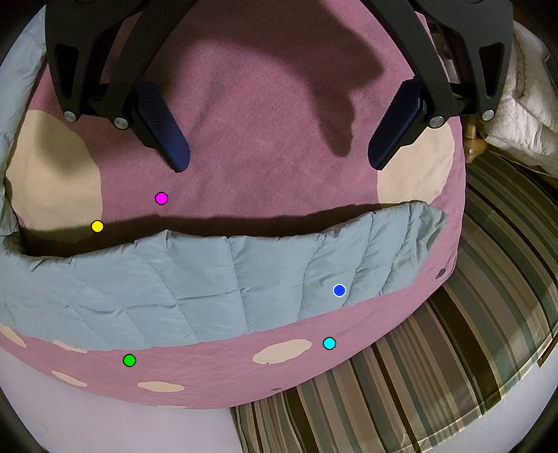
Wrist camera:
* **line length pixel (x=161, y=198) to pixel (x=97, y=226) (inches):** 2
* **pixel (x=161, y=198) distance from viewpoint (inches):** 4
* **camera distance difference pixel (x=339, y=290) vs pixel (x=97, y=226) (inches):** 4
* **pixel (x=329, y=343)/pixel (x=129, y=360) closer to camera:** pixel (x=129, y=360)
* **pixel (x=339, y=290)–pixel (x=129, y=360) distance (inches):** 13
